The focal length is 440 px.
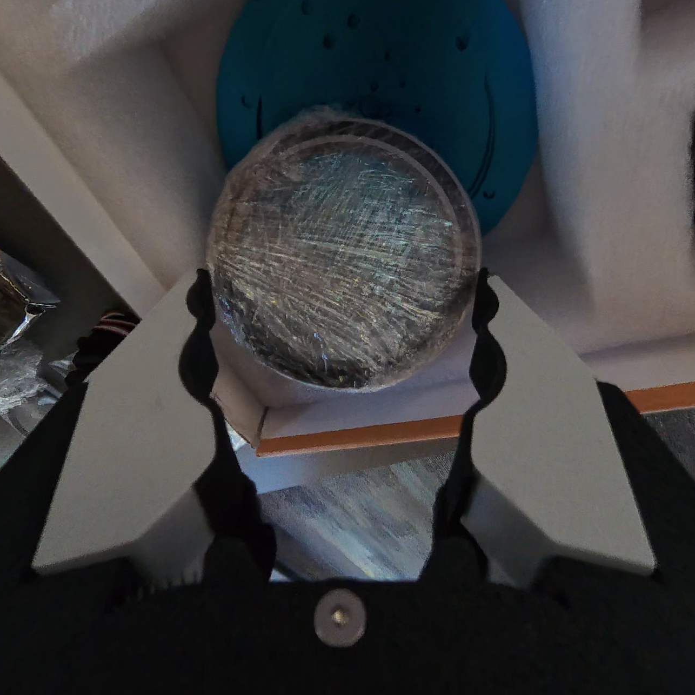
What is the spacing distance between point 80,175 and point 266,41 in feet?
0.25

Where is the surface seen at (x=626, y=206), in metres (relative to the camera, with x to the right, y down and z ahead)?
(0.073, -0.038, 0.111)

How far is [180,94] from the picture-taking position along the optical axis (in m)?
0.16

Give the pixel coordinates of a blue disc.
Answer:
(377,35)

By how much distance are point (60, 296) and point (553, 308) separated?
26.2 cm

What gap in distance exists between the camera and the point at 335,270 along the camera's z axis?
142 mm

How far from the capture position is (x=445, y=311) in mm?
143

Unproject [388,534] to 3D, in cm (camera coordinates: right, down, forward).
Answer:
(18.7, 83.2, 204.9)

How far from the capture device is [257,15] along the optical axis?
0.447 feet

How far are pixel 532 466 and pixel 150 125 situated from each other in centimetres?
14.5

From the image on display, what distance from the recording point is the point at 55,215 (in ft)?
0.38

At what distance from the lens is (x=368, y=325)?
146 mm

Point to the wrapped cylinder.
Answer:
(343, 251)

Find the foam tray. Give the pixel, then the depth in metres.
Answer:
(576, 114), 0.099 metres

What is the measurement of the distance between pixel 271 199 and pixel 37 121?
64mm

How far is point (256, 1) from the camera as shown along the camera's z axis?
0.13 metres

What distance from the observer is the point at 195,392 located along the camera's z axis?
3.75 inches
